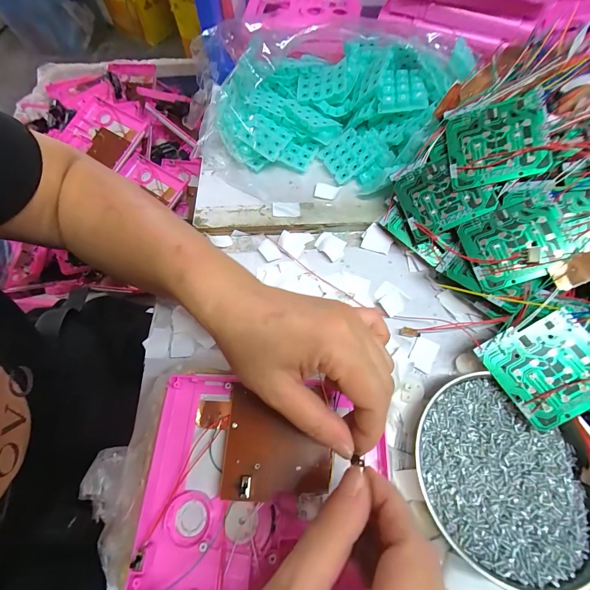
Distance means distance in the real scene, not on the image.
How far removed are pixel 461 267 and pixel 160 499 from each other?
0.997ft

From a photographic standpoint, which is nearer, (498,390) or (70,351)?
(498,390)

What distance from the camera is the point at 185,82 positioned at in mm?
866

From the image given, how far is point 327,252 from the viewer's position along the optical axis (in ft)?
1.058

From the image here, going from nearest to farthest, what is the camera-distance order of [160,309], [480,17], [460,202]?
[460,202] < [160,309] < [480,17]

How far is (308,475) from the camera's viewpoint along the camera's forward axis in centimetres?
20.6

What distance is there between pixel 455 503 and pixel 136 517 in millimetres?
219

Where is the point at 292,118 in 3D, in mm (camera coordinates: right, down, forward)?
(-3, -205, 350)

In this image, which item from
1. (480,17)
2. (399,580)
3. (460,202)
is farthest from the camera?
(480,17)

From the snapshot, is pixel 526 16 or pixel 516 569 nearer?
pixel 516 569

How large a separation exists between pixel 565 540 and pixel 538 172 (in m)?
0.274

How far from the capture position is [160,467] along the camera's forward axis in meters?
0.218

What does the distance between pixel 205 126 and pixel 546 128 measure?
327mm

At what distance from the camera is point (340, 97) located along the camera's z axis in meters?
0.354

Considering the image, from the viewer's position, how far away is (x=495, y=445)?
235mm

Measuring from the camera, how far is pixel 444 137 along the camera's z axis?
0.281 metres

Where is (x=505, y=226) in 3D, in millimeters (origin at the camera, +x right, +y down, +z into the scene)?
(182, -59, 259)

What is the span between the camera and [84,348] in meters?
0.321

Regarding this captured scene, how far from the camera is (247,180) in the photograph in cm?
35.2

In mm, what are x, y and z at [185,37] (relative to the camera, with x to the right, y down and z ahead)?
(-486, -1142, 1334)

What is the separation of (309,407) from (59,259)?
0.580 meters

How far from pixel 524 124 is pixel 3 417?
43.1 centimetres

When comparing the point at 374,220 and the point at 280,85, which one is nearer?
the point at 374,220
